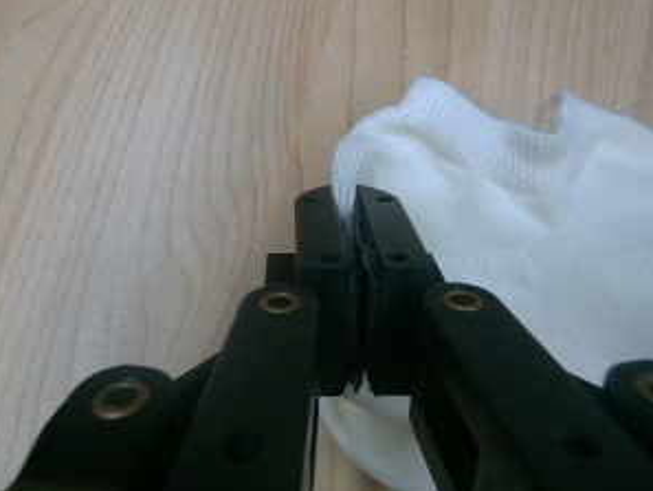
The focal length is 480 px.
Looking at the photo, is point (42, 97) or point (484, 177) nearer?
point (484, 177)

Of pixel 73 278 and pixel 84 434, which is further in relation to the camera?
pixel 73 278

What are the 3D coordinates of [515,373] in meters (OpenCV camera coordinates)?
(0.023, 0.015, 0.058)

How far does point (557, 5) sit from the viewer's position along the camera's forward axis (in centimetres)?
15.8

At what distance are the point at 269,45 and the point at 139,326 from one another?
0.312ft

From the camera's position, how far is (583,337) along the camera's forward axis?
0.327 feet

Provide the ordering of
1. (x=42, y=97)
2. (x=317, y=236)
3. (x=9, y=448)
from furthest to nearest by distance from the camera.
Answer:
(x=42, y=97)
(x=9, y=448)
(x=317, y=236)

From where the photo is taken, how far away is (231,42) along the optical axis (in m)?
0.15

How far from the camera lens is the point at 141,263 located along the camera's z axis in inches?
5.28

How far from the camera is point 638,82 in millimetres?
152

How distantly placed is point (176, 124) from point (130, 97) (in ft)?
0.06

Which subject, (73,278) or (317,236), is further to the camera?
(73,278)

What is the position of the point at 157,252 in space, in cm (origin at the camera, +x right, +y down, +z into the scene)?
(-4.8, 0.2, 13.5)

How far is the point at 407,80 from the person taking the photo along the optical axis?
0.15m

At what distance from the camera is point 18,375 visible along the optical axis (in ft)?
0.41

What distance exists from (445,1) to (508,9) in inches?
0.83

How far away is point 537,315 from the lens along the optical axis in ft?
0.33

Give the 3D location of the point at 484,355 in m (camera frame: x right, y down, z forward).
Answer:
(0.020, 0.014, 0.061)

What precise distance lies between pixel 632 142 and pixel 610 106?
0.167ft

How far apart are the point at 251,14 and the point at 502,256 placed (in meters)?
0.11

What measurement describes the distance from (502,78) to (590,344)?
0.09 meters

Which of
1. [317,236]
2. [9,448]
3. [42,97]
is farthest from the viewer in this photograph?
[42,97]

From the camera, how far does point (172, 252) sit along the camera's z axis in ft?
0.44
